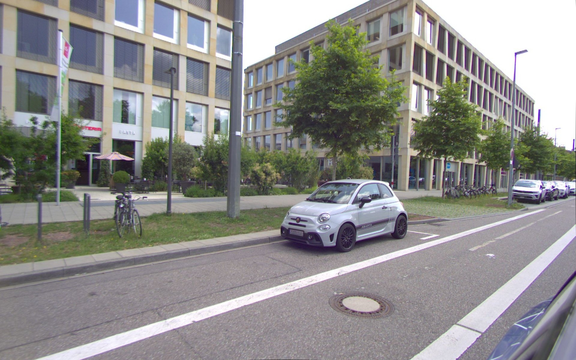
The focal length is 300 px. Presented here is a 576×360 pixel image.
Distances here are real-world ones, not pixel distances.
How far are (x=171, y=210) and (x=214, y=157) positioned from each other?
226 inches

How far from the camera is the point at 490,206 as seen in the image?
16.6 meters

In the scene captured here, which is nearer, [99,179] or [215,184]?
[215,184]

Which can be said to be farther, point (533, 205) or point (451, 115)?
point (451, 115)

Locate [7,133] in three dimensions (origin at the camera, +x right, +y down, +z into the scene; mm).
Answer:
(-9697, -1436, 10432)

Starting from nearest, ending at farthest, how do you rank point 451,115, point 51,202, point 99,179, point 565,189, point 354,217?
point 354,217
point 51,202
point 451,115
point 99,179
point 565,189

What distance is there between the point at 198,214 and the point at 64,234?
3786mm

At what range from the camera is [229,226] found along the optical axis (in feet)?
29.1

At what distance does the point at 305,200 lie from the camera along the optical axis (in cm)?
714

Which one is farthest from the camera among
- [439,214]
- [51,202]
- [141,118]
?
[141,118]

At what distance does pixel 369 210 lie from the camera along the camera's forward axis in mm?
6782

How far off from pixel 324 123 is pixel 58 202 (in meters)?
10.6

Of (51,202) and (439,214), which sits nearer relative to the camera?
(51,202)

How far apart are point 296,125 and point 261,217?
4534 mm

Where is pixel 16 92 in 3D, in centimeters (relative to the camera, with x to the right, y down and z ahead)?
(-1707, -518, 1898)

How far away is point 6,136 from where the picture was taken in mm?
10490

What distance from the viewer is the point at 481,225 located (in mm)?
9957

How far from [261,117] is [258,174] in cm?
3207

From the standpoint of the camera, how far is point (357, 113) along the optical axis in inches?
437

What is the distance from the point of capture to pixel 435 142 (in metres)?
20.6

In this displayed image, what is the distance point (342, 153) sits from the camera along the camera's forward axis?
44.6 ft

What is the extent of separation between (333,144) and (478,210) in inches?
313

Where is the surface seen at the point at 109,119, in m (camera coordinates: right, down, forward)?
(-13.01, -4.09, 22.13)
